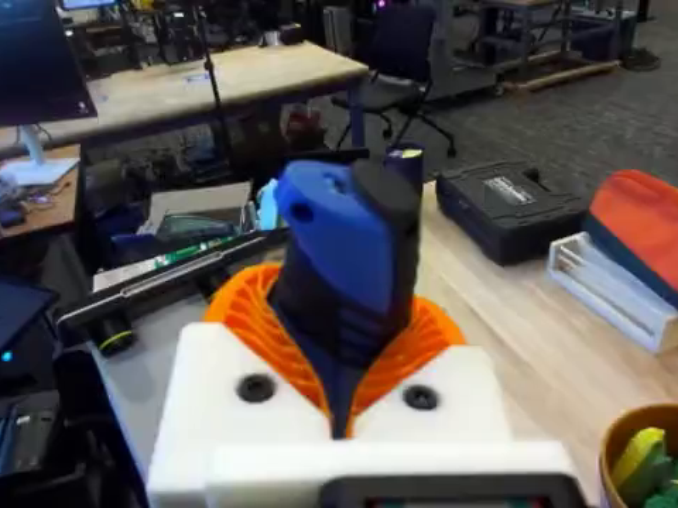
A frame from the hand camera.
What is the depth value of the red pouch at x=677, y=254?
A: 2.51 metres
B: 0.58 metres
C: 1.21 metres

B: 0.58 metres

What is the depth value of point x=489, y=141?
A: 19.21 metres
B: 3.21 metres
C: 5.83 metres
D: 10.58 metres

B: 3.21 metres

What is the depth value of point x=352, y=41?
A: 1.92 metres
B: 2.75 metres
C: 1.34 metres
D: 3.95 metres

D: 3.95 metres

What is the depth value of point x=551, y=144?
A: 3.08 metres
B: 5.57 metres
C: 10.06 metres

A: 3.08 metres

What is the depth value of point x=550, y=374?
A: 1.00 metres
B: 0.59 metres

B: 0.59 metres

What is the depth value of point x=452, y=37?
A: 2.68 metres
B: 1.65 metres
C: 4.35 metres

C: 4.35 metres

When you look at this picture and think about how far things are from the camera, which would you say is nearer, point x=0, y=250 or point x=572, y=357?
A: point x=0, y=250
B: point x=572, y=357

B: point x=572, y=357

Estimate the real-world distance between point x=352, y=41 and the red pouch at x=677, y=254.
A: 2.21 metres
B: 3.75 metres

B: 3.75 metres

